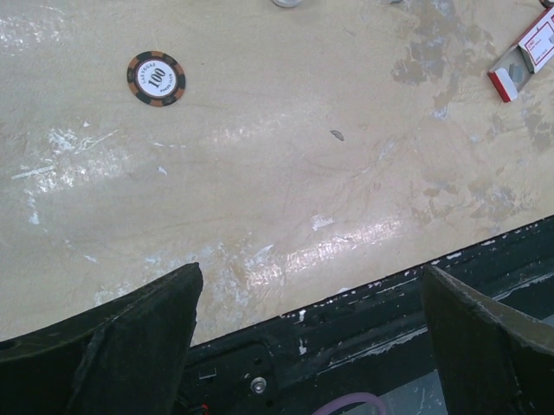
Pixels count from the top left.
The remaining forward travel before the fingers are even with the box @ (x=545, y=36) is 316 mm.
The range from the camera to the poker chip @ (x=156, y=75) is 274 mm.
To be in line with the poker chip @ (x=156, y=75), the fingertips should slide 121 mm to the left.
In the left-right direction, the box @ (x=545, y=36) is displaced from the claw by 236 mm to the right.
